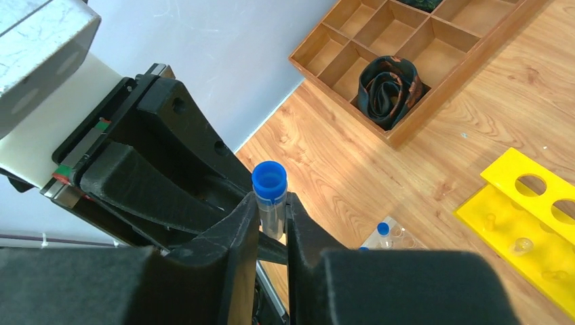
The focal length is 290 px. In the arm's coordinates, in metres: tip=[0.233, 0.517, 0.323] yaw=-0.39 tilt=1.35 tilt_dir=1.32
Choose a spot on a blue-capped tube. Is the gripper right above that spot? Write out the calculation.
Blue-capped tube: pixel (268, 175)
Going straight down, the gripper lands at: (398, 260)
Gap right in the picture ~ 0.021 m (measured in the arm's xy plane; from this camera angle, the point appears left of the landing spot)
Gap up in the picture ~ -0.004 m
Picture right, in the arm's axes = (cos(yaw), sin(yaw)) = (cos(-0.39), sin(-0.39)) = (0.925, -0.380)
Picture up, in the arm's axes = (-sin(yaw), cos(yaw)) = (0.380, 0.925)
Move = gap right * picture right + gap up * picture up = 0.021 * (0.925, -0.380) + (-0.004) * (0.380, 0.925) = (0.018, -0.012) m
New position = tip + move = (0.233, 0.517) + (0.018, -0.012) = (0.251, 0.505) m
Distance to move = sqrt(0.018**2 + (-0.012)**2) = 0.022 m
Lined up (within 0.02 m)? 0.022 >= 0.02, so no
